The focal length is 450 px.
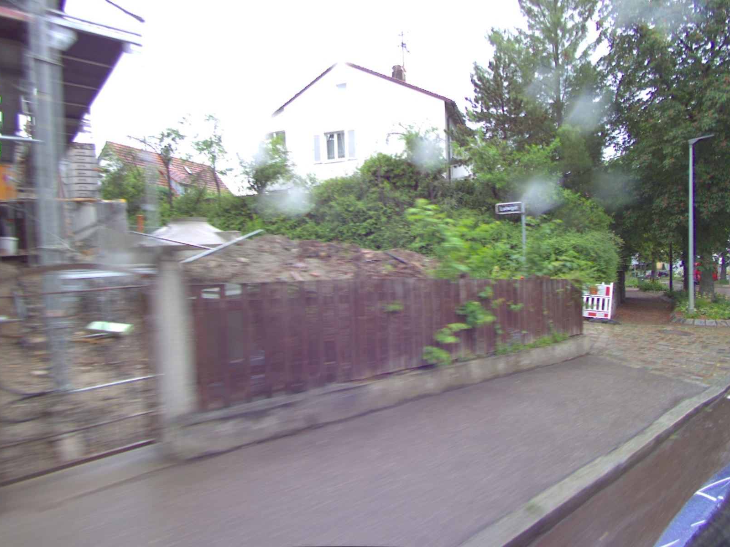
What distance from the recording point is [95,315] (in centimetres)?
290

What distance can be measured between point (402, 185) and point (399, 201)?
1.72 metres

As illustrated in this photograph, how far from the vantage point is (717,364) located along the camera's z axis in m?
7.34

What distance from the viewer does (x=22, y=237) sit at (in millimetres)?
10286

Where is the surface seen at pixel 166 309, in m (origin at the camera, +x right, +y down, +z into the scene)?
(-1.35, 0.23, 3.03)

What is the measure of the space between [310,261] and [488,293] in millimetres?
2994

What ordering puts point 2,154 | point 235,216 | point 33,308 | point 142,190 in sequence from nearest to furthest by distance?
point 33,308
point 2,154
point 235,216
point 142,190

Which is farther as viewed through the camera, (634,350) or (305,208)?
(305,208)

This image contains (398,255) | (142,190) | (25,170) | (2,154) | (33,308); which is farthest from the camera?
(142,190)

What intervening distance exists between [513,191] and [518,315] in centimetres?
1221

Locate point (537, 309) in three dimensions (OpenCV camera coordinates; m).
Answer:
(2.48, 0.50, 6.64)

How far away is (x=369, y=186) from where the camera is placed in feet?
59.1

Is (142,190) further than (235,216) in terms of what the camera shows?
Yes

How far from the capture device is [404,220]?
15870 millimetres

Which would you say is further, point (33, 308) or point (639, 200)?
point (639, 200)

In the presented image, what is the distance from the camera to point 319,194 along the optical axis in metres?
17.2

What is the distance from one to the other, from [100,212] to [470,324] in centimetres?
1133

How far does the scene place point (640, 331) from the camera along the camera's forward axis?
11269mm

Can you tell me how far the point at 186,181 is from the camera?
19.5 metres

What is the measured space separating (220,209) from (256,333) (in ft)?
48.1

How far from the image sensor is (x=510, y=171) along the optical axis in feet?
48.3

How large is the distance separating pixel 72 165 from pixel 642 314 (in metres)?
22.8

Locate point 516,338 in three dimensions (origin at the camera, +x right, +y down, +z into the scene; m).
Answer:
(2.02, 0.83, 6.15)
